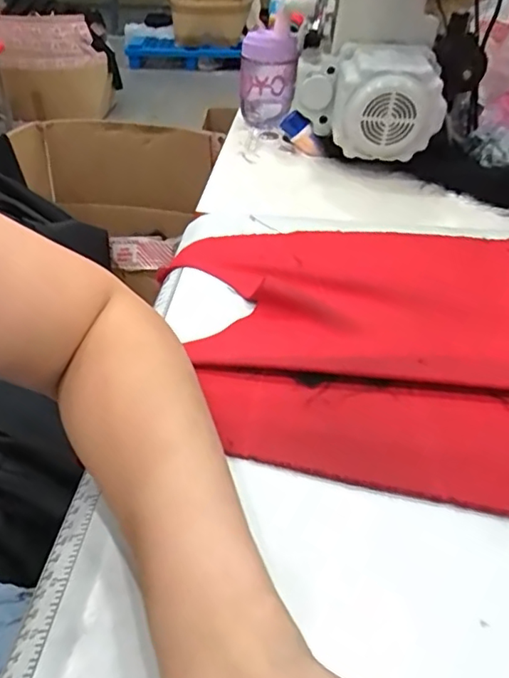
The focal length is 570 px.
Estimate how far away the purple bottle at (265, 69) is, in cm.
82.2
